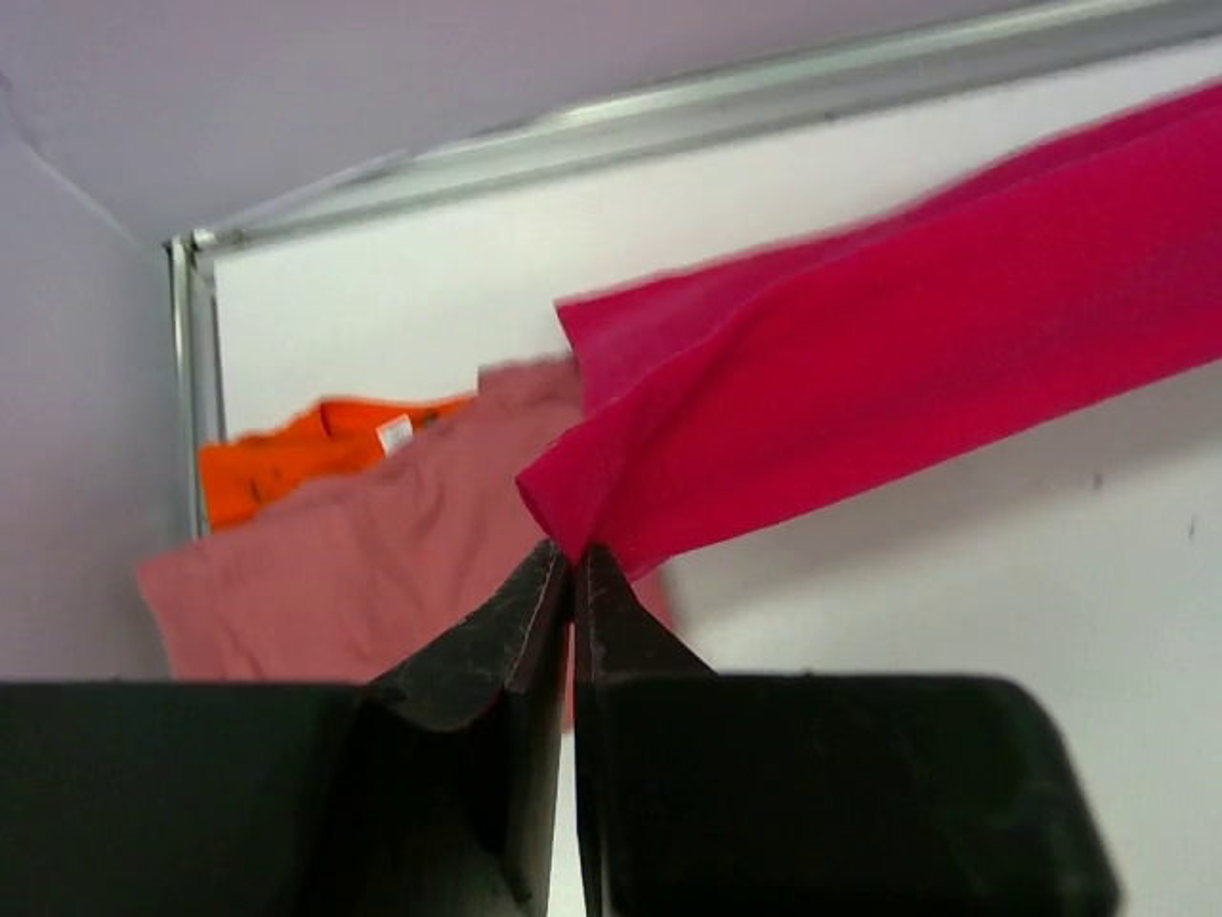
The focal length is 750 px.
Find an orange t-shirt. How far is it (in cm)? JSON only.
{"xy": [346, 434], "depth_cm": 51.1}
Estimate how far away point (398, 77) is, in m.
0.49
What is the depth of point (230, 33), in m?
0.43
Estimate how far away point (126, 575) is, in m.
0.49
